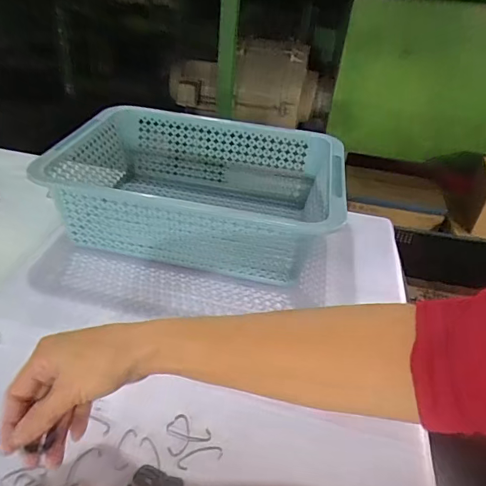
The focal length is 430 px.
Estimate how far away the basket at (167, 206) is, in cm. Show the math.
Edge pixels: (27, 168), (347, 216)
Actual span ≈ 48.0 cm
Span in the image = √((347 - 27)² + (216 - 168)²) = 324 px
Depth = focal length · actual span / span in the image = 430 · 48.0 / 324 = 63.7 cm
